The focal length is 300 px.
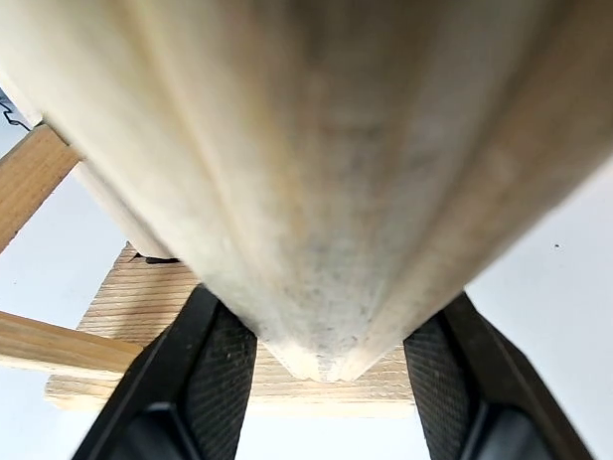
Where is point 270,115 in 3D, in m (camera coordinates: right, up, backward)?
(-0.004, 0.014, -0.037)

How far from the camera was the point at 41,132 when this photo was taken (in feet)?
0.44

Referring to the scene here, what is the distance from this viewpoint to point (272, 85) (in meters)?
0.04

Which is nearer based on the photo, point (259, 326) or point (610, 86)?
point (610, 86)

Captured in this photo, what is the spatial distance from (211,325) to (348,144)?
0.05 meters

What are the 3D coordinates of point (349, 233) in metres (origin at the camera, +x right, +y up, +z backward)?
(0.007, -0.001, -0.049)

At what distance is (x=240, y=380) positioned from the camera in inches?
2.78

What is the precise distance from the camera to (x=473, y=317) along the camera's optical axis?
63mm

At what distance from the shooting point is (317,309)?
0.208 feet

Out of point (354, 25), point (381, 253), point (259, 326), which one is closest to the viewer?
point (354, 25)

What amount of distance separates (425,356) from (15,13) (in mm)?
87

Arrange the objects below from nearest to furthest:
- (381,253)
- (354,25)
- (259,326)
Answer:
(354,25) → (381,253) → (259,326)

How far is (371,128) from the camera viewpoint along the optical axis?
0.121 ft

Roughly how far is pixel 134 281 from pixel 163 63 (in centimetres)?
21.1

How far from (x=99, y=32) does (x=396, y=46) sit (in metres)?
0.03

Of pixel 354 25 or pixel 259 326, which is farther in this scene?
pixel 259 326

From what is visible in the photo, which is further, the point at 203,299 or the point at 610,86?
the point at 203,299

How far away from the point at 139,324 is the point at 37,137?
0.364ft

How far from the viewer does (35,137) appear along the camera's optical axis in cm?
13.2

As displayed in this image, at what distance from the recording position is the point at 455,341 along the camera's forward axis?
59 millimetres

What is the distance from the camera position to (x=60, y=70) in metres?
0.04

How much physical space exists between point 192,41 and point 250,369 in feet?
0.23

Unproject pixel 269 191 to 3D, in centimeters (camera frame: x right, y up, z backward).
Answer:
(-0.5, 0.6, -4.5)
